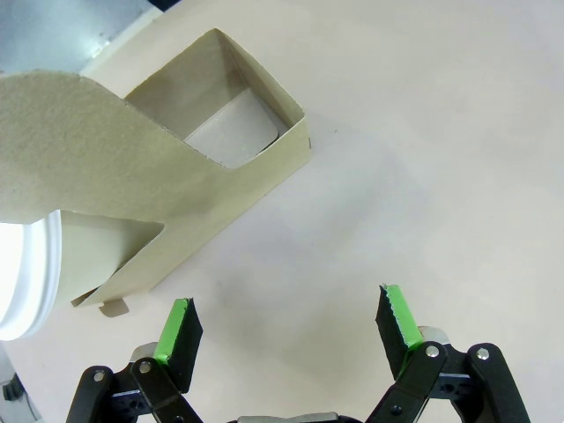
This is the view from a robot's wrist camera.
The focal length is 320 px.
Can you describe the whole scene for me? A brown cardboard carrier sits on a pale, plain surface at the upper left, with one open compartment empty and a white, round-rimmed object at its other end. Two black gripper fingers with green pads reach in from the bottom of the view, spread apart with nothing between them. A shiny grey surface shows in the top left corner.
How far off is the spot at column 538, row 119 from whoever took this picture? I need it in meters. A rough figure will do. Roughly 0.22 m from the viewpoint.
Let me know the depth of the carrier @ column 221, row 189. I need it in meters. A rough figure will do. That's 0.18 m.
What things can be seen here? A brown cardboard carrier, a white round-rimmed object, a pale surface and two black gripper fingers with green pads.
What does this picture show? It shows an open robotic gripper over a pale surface, near a brown cardboard carrier with a white round-rimmed object at one end.
